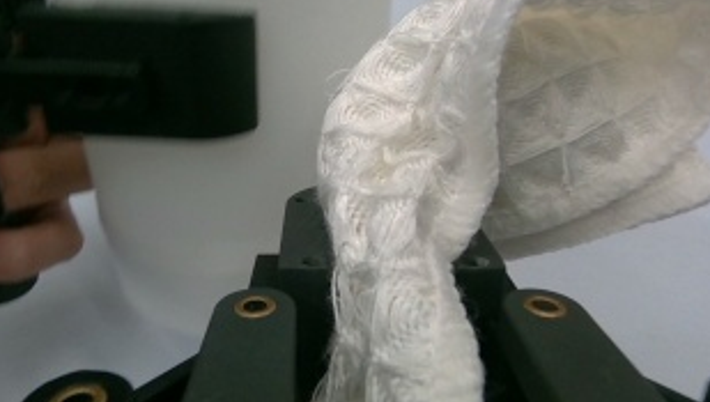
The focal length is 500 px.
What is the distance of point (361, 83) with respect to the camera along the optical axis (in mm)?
89

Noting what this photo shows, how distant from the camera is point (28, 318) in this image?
232 millimetres

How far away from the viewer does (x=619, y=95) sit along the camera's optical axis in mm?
116

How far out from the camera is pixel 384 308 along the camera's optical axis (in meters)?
0.067

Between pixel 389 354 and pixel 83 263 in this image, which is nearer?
pixel 389 354

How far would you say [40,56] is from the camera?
8.4cm

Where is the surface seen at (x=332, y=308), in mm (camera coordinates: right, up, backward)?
(-4, -17, -79)

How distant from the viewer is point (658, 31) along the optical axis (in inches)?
4.03

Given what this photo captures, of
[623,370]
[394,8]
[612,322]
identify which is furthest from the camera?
[394,8]

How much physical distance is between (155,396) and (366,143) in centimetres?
4.9

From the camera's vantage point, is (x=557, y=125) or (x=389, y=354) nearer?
(x=389, y=354)

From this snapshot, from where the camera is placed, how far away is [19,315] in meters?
0.234

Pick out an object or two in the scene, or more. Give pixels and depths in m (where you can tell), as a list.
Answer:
- cup (189, 203)
- cloth (440, 168): 0.081 m

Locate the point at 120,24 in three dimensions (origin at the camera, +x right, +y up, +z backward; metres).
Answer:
(-0.040, 0.030, -0.082)

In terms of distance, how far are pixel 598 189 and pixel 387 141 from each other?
0.226ft

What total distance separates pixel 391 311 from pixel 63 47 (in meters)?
0.071

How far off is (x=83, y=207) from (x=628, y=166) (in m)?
0.280

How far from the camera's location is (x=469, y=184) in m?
0.082
